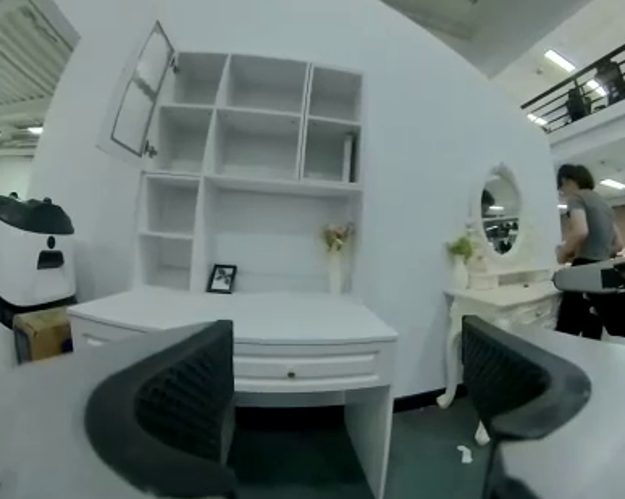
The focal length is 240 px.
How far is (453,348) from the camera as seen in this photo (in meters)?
1.275

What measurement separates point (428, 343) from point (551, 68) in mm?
7005

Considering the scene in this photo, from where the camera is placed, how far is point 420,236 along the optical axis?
52.00 inches

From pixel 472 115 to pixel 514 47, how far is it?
14.088 ft

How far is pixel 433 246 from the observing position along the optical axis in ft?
4.366

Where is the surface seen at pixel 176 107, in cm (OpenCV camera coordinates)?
(-65.1, -62.2, 95.3)

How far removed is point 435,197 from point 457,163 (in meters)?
0.317

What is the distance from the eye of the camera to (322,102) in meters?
1.237

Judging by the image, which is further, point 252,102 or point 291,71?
point 252,102

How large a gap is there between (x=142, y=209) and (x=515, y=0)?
639.9 centimetres

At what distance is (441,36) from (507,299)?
5752mm

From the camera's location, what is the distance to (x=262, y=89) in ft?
3.955

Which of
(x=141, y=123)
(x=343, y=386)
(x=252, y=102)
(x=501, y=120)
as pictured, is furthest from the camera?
(x=501, y=120)

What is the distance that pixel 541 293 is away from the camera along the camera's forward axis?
3.218 ft

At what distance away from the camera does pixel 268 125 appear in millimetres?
1111

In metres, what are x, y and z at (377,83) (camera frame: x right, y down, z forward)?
(0.387, -1.046, 1.270)

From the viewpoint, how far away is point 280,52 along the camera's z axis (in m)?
1.208

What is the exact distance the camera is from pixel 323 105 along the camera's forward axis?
4.068 ft

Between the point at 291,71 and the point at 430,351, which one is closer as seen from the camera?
the point at 291,71

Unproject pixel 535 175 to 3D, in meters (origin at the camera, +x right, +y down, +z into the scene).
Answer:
(1.820, -0.548, 1.437)

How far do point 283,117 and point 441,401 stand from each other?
1868mm

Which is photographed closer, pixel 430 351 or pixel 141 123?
pixel 141 123

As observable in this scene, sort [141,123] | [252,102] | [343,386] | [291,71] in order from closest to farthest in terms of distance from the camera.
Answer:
1. [343,386]
2. [141,123]
3. [291,71]
4. [252,102]
